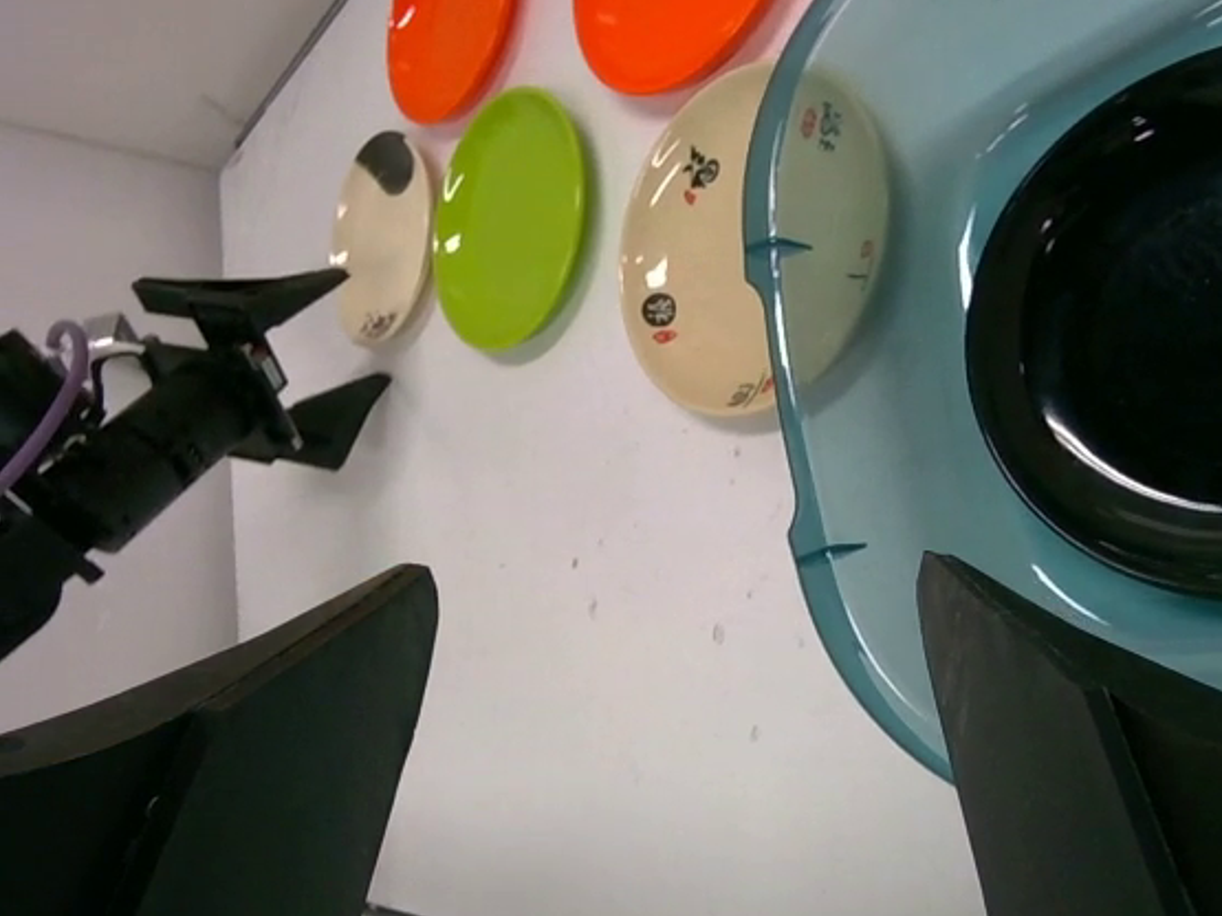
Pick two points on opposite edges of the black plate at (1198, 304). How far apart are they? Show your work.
Actual size ~ 14.6 cm
Edge pixels: (1185, 60), (1185, 593)
Size in the image = 593 - 60 = 533 px
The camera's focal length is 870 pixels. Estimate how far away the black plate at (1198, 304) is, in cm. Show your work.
Depth = focal length * actual size / size in the image = 870 * 14.6 / 533 = 23.8 cm
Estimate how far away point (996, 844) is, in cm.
11.0
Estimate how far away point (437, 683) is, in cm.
56.4
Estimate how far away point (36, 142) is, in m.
0.845
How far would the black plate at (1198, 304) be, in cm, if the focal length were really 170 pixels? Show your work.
Depth = focal length * actual size / size in the image = 170 * 14.6 / 533 = 4.7 cm
